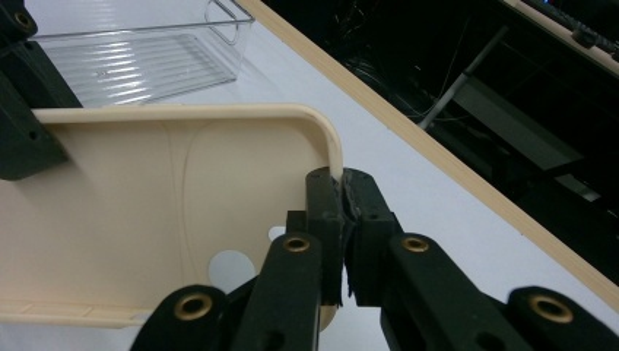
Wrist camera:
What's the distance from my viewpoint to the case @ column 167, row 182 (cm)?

9.8 cm.

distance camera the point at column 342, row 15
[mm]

1772 mm.

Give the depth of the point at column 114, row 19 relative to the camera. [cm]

34.7 cm.

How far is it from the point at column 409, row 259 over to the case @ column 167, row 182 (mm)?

75 mm.

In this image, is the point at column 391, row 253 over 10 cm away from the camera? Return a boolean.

False

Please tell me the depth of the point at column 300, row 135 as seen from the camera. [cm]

9.2 cm.

